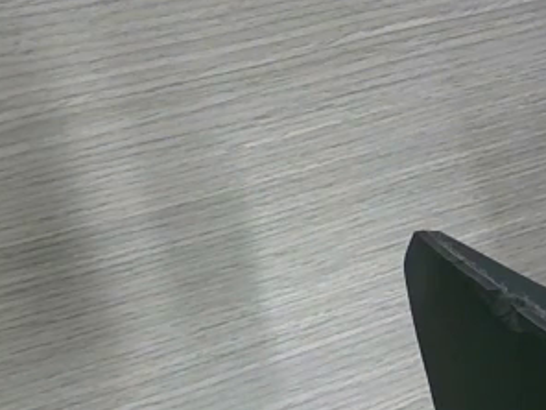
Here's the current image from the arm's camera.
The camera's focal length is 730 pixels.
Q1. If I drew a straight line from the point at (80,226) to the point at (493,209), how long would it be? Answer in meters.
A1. 0.155 m

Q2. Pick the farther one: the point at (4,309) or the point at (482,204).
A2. the point at (482,204)

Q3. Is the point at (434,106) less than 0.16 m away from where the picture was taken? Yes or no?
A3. no

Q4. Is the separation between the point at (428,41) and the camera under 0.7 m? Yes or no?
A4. yes

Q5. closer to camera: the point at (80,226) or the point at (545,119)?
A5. the point at (80,226)

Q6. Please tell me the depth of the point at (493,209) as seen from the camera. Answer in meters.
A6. 0.283 m

